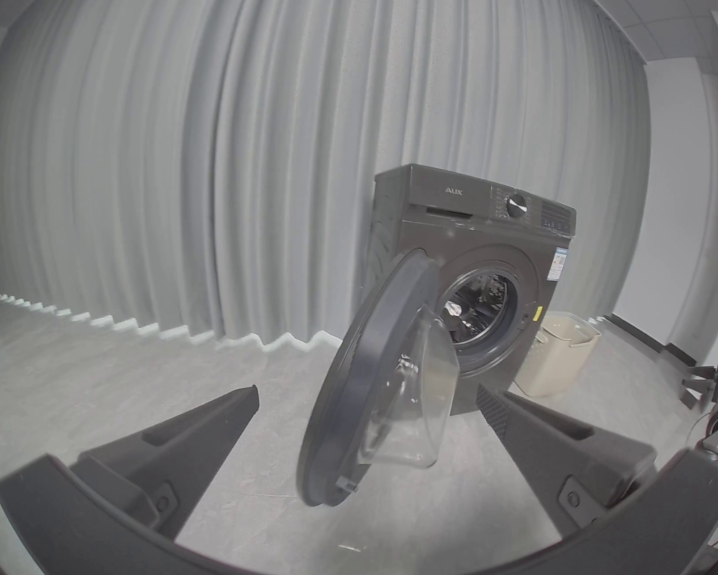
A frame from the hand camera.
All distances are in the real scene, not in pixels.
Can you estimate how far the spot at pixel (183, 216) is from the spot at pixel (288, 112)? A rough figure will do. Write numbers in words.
twenty-five inches
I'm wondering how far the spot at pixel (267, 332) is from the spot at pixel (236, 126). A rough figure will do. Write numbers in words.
thirty-eight inches
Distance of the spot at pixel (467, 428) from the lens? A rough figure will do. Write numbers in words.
thirty-one inches
